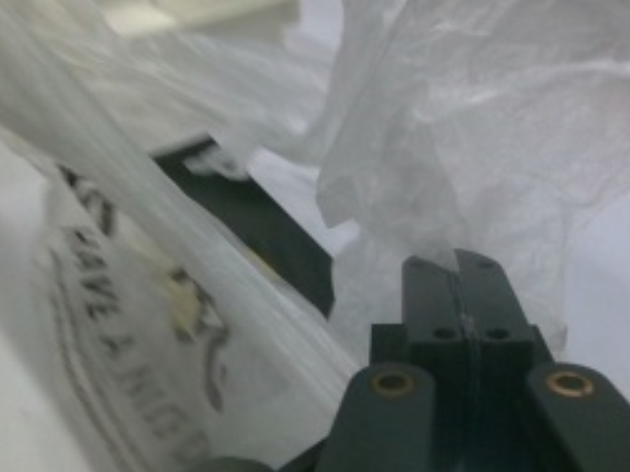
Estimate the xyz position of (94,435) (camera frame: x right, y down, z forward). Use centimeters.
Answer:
(-9.8, 9.0, 25.8)

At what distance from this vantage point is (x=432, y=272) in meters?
0.118

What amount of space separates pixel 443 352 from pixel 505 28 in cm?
10.2

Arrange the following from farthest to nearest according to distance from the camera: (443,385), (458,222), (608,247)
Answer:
(608,247)
(458,222)
(443,385)

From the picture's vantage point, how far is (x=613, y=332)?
0.868ft

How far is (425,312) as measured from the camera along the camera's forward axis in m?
0.090

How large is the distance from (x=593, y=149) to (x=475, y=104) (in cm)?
3.8

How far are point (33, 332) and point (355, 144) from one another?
0.233m

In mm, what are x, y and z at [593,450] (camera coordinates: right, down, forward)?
(31, 24, 55)

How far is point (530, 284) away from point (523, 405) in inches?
2.73

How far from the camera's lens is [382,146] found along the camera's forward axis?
14.9 cm

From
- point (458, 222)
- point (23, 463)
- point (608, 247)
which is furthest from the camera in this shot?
point (608, 247)

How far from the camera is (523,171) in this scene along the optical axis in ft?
0.467

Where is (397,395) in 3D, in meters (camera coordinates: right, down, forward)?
(0.011, 0.020, 0.068)

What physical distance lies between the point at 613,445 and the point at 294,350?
0.318 ft

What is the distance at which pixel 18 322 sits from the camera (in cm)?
31.9

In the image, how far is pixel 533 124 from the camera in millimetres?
144

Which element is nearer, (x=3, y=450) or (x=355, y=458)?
(x=355, y=458)

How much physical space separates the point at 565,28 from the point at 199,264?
0.385ft

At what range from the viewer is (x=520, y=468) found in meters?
0.076

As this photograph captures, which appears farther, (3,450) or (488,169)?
(3,450)

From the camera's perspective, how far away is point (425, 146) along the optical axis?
0.451 ft

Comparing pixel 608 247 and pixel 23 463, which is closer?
pixel 23 463
